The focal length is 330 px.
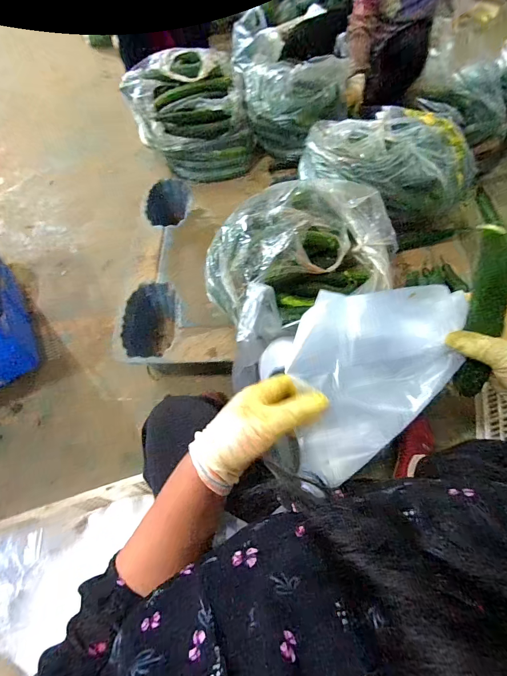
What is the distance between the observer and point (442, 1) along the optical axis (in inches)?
49.34

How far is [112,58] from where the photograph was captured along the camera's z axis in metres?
2.020

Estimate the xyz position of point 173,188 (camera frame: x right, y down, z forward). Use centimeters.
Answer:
(-28.2, -52.5, 114.3)

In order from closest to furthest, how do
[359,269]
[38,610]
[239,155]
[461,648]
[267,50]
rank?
[461,648] → [38,610] → [359,269] → [239,155] → [267,50]

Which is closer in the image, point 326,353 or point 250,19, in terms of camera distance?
point 326,353

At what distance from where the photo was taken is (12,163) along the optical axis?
4.736 ft

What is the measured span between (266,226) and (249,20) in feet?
5.257

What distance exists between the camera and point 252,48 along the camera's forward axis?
5.334 ft

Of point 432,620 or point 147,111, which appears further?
point 147,111

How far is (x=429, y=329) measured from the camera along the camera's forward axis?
341 millimetres

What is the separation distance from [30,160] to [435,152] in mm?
1676

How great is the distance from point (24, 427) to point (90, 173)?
117.3 centimetres

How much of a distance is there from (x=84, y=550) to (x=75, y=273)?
853 mm

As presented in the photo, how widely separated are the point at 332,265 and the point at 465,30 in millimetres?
1296

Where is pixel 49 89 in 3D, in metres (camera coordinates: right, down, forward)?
(-1.193, -1.450, 1.902)

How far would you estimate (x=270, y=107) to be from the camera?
3.505 ft

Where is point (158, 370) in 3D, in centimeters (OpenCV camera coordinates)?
(-27.2, 9.2, 93.0)

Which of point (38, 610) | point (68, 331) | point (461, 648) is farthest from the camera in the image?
point (68, 331)

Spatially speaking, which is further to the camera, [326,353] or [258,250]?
[258,250]

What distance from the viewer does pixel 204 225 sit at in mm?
1025

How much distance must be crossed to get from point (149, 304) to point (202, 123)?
25.06 inches

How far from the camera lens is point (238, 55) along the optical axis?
65.17 inches

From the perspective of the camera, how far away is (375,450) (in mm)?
337
